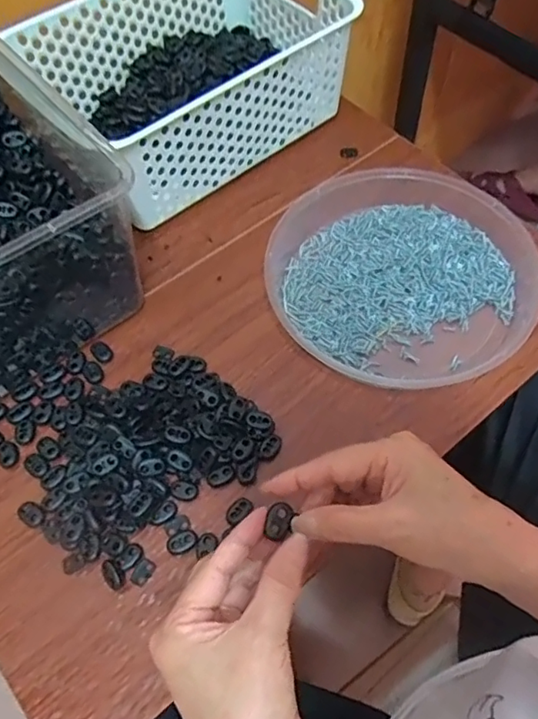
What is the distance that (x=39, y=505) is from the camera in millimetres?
434

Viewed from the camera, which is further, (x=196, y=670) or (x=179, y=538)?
(x=179, y=538)

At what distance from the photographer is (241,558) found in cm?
30.5

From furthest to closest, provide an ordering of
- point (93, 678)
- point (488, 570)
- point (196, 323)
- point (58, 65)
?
point (58, 65) > point (196, 323) > point (93, 678) > point (488, 570)

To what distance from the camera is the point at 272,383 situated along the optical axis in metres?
0.486

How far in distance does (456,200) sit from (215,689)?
18.56 inches

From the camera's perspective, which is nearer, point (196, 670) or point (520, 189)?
point (196, 670)

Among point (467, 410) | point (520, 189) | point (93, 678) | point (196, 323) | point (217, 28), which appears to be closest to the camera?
point (93, 678)

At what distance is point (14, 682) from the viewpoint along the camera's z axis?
37.6 centimetres

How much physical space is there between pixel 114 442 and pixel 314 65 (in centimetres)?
40.5

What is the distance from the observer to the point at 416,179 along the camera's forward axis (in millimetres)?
555

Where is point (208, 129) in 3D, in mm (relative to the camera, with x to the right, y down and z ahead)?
(-54, -206, 533)

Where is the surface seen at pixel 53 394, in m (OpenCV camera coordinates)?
(-0.179, 0.030, 0.485)

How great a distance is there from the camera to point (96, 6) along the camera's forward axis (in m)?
0.601

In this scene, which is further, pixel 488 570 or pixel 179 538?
pixel 179 538

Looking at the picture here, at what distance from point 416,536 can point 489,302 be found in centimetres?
29.1

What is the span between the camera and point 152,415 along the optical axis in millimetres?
455

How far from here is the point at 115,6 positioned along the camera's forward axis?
61.1cm

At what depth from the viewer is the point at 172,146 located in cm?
51.7

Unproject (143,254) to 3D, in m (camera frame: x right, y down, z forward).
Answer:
(-0.119, -0.099, 0.559)

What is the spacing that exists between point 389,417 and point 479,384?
0.083m

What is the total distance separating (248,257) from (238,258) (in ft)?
0.033

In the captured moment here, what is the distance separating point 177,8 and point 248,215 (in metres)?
0.255
